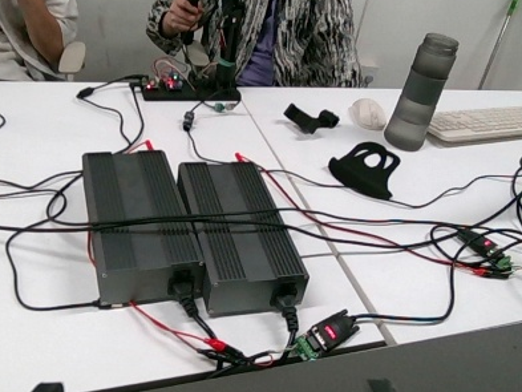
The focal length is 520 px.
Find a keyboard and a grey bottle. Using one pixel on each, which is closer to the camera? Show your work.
Keyboard: pixel (518, 124), depth ≈ 116.8 cm
Grey bottle: pixel (419, 92), depth ≈ 95.6 cm
Depths: 95.6 < 116.8
Answer: grey bottle
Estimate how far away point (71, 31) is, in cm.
141.0
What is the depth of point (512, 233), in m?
0.845
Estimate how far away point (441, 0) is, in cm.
230.6
